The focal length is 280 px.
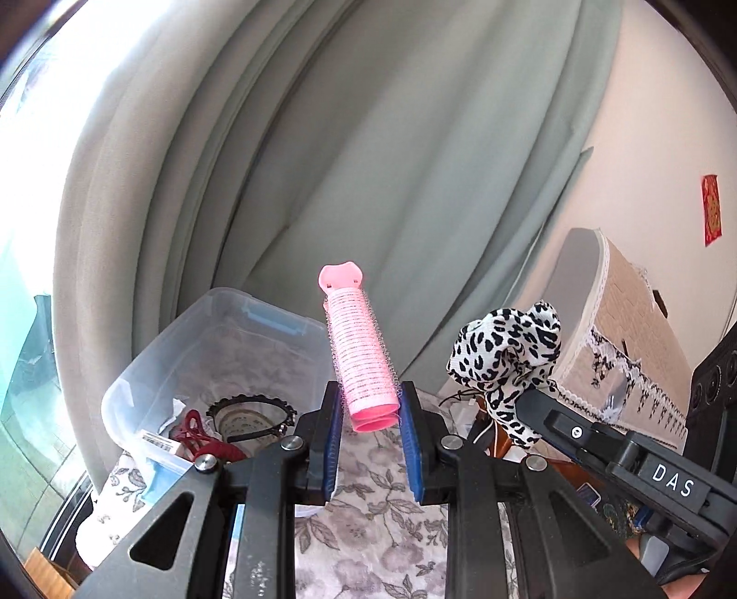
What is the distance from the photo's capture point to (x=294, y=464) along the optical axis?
7.3cm

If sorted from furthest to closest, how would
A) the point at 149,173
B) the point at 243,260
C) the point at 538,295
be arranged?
the point at 538,295
the point at 243,260
the point at 149,173

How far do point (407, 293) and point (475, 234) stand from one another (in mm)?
175

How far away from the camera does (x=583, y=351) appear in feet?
1.433

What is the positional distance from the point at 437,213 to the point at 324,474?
1.632 ft

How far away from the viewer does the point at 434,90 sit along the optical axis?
1.202 ft

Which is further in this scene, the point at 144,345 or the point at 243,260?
the point at 243,260

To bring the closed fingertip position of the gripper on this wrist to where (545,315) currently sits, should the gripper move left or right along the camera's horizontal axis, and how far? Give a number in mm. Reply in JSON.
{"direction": "right", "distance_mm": 79}

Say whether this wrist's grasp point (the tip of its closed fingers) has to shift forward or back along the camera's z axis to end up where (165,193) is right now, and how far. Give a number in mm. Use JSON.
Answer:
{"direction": "forward", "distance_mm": 87}

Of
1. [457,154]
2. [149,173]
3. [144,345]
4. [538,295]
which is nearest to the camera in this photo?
[149,173]

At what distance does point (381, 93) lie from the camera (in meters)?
0.376

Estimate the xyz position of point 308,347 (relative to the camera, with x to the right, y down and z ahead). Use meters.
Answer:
(-0.090, 0.049, 0.432)

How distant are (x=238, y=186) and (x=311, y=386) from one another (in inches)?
15.74

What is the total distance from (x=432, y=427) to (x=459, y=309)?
1.687ft

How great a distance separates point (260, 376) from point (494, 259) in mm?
509

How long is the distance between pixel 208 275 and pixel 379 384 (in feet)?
1.617

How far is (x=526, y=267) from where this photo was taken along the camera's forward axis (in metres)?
0.514

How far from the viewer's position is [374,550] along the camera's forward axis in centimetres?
27.5

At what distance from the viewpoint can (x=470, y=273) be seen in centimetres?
52.2

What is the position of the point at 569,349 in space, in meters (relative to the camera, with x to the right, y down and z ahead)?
(0.397, 0.066, 0.445)

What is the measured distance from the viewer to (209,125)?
21.5 cm

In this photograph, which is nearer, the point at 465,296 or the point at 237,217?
the point at 237,217

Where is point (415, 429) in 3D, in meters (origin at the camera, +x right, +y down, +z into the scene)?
(0.016, 0.037, 0.086)

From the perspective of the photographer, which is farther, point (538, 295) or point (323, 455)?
point (538, 295)

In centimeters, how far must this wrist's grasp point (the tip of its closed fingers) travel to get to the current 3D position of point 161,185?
28.0

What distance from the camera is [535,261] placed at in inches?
19.58

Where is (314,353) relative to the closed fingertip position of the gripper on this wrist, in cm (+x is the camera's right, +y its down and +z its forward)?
(-8.1, 2.4, 30.3)
